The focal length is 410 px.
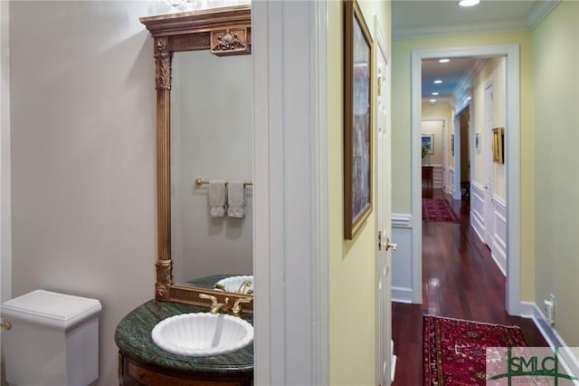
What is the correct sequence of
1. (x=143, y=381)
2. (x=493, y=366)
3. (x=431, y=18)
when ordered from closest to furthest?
(x=143, y=381)
(x=493, y=366)
(x=431, y=18)

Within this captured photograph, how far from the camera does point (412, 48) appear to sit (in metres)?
3.66

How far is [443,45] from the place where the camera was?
3.58 meters

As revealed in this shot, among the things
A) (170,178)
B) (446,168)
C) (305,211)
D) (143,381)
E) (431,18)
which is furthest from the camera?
(446,168)

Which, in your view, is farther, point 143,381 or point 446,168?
point 446,168

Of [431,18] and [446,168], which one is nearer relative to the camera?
[431,18]

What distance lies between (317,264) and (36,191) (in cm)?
187

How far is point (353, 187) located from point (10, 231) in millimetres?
1957

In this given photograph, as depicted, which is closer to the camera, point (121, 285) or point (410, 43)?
point (121, 285)

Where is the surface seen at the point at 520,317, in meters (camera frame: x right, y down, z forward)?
(1.93, 1.04, 3.42)

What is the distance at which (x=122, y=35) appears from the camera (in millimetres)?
1888

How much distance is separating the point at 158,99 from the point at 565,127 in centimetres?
242

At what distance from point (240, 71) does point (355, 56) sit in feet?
2.68

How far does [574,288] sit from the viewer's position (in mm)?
2461

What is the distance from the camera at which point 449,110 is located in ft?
39.7

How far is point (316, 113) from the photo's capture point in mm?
743

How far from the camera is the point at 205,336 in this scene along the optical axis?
5.43ft

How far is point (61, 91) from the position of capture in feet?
6.54

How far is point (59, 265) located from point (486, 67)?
5.70m

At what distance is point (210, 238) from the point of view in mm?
1899

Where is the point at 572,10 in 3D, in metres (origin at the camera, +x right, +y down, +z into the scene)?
(1.66, -1.07, 2.40)

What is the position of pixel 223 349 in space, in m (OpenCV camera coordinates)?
(-0.22, 0.53, 1.39)

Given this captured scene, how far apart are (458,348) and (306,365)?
2.51 meters
